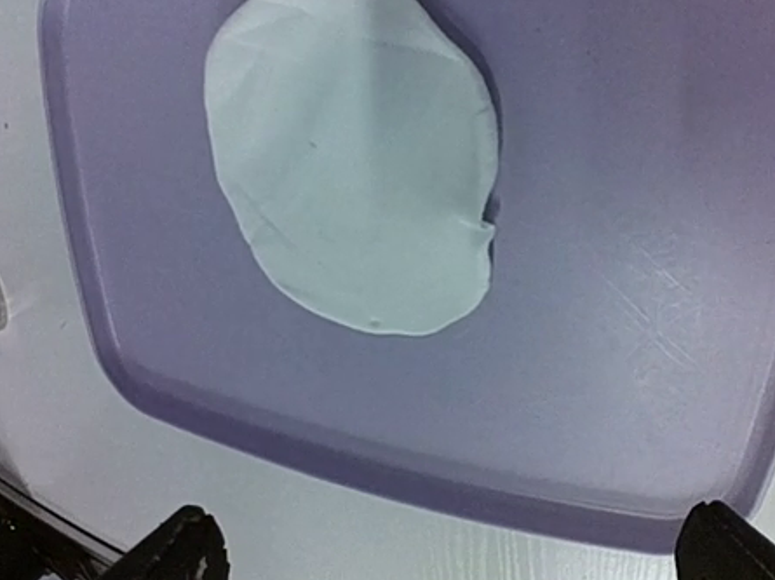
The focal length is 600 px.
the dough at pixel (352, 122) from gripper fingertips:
13.3 cm
